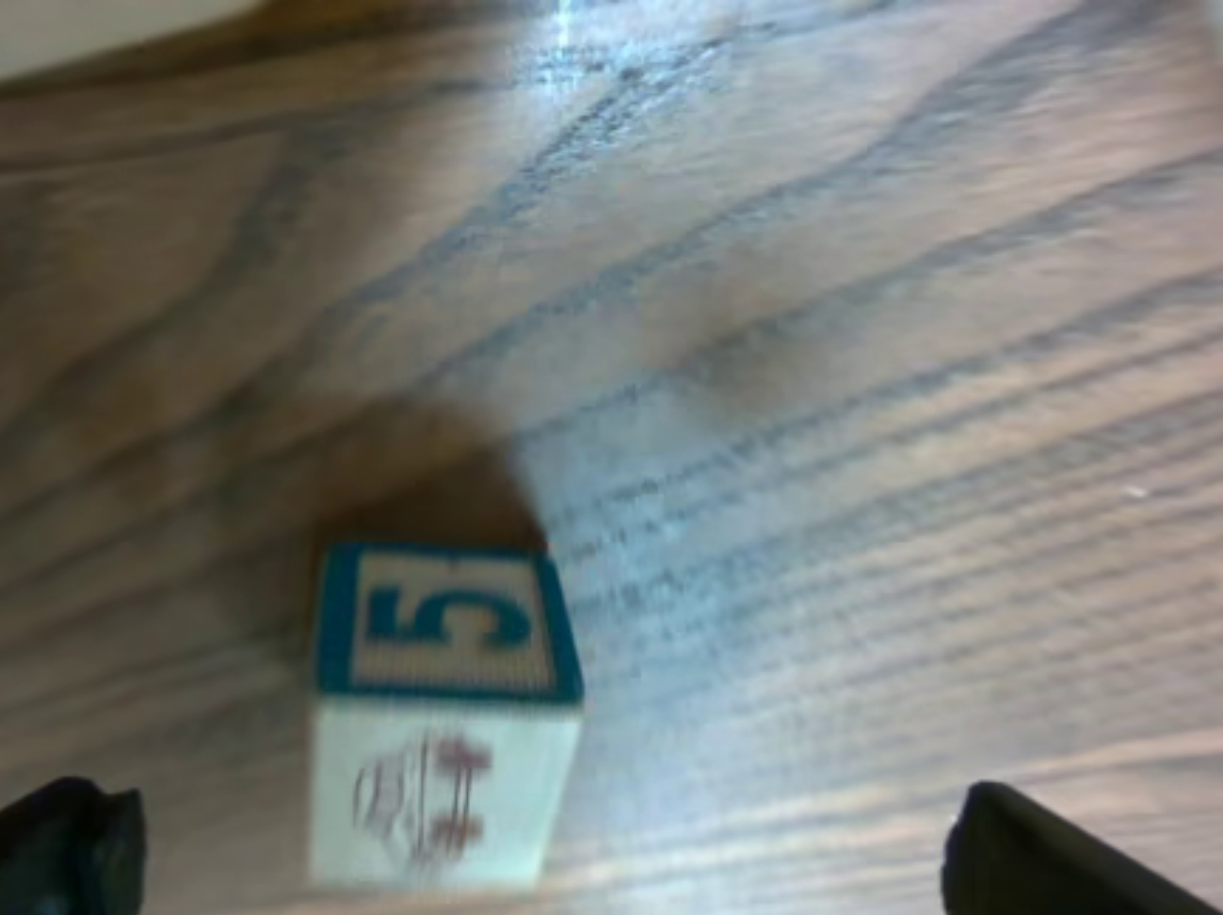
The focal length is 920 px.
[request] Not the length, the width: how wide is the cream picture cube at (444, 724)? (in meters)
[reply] 0.028 m
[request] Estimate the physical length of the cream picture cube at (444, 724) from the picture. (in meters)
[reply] 0.041 m
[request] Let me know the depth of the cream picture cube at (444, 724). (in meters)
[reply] 0.097 m
